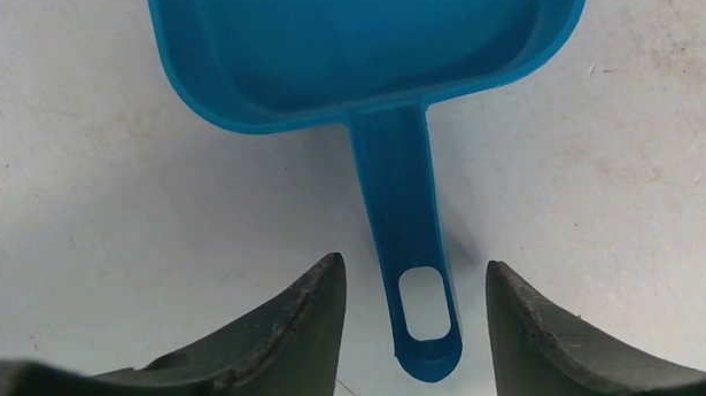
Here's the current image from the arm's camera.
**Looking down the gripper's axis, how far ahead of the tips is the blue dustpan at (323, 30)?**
5.8 cm.

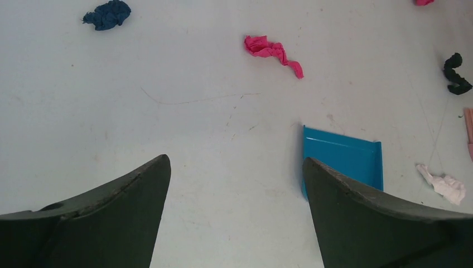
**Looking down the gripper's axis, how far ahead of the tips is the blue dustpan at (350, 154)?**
11.9 cm.

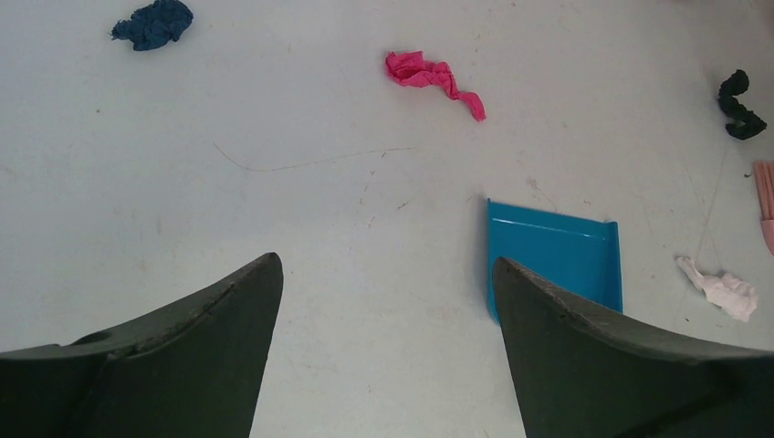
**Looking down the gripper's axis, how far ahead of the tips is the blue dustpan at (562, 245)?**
12.1 cm.

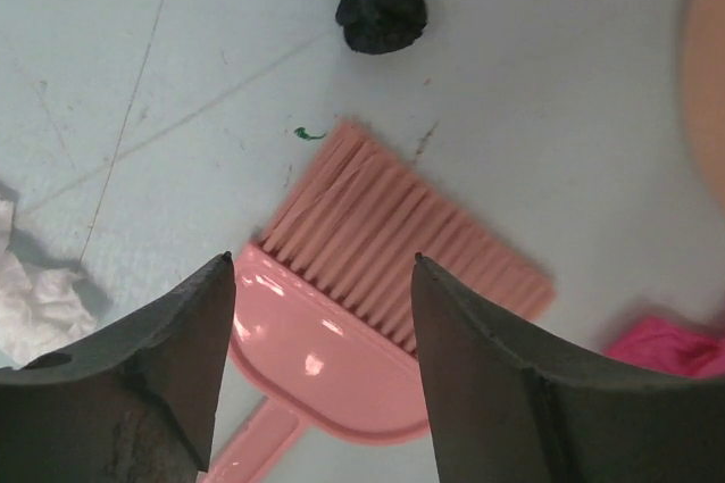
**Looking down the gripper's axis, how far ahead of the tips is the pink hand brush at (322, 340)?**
1.0 cm.

